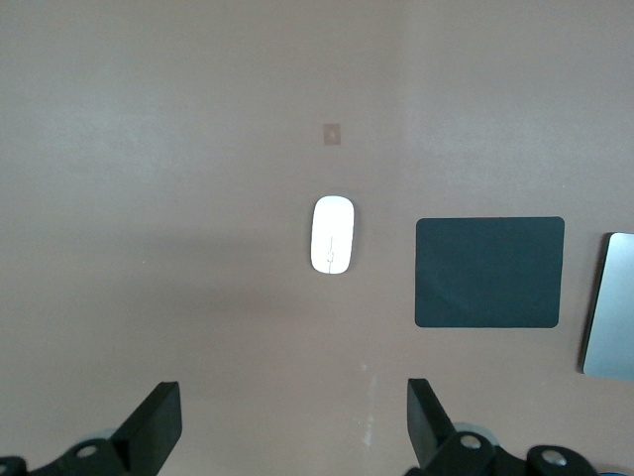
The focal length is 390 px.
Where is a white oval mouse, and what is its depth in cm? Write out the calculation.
Position in the image: (333, 217)
Edge pixels: (329, 273), (335, 195)
Apparent span = √((335 − 329)² + (273 − 195)²) = 78 px
Actual span ≈ 11.3 cm
Depth = focal length × actual span / apparent span = 390 × 11.3 / 78 = 56.5 cm
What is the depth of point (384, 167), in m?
0.55
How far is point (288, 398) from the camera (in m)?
0.60
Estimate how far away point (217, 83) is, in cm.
54.9
